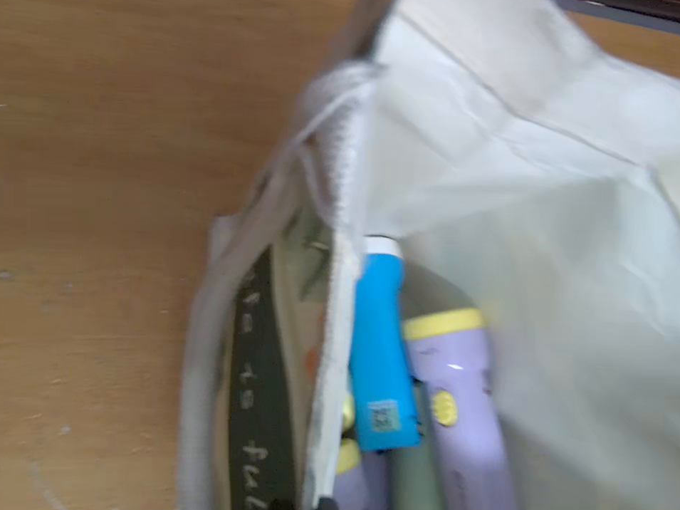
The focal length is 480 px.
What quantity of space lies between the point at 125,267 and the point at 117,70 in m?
0.15

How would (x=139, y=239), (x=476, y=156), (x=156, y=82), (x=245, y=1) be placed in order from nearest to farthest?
(x=476, y=156), (x=139, y=239), (x=156, y=82), (x=245, y=1)

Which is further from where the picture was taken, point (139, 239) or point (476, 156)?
point (139, 239)

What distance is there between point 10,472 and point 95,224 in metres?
0.15

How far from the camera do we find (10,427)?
0.27 metres

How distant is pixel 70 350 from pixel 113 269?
0.182 feet

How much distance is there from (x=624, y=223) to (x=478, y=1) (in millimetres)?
108

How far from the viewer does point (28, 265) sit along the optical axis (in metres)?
0.29

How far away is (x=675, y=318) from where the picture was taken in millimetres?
193

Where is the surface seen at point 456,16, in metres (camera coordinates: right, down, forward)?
(0.029, -0.057, 0.125)

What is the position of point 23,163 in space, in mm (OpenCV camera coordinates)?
(-220, -59, 308)

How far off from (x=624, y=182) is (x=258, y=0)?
351 mm

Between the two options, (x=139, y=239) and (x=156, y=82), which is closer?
(x=139, y=239)

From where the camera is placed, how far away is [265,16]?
0.42 metres

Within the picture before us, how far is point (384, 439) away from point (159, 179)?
0.23 metres

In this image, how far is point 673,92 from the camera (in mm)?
164

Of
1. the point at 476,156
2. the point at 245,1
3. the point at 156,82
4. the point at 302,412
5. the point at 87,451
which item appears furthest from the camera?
the point at 245,1

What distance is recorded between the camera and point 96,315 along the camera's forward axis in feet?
0.98

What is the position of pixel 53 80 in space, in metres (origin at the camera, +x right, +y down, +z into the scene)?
(-0.214, -0.122, 0.332)

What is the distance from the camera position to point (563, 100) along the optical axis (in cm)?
15.6

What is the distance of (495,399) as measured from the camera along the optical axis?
0.818ft

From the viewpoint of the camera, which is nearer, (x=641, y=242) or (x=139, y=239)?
(x=641, y=242)

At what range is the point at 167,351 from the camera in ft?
1.02
